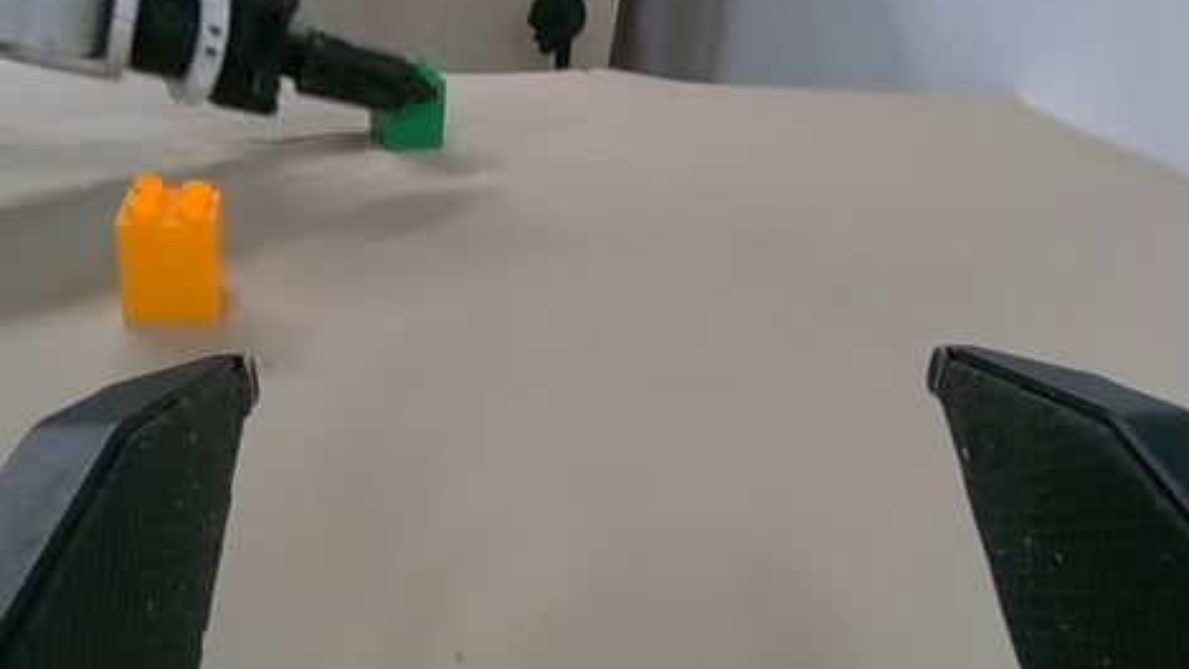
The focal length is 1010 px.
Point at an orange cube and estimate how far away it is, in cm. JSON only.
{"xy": [171, 244], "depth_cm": 32.6}
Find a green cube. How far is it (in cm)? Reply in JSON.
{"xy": [411, 127], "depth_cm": 52.9}
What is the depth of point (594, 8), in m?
1.173
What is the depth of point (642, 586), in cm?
25.4
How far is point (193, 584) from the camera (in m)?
0.085
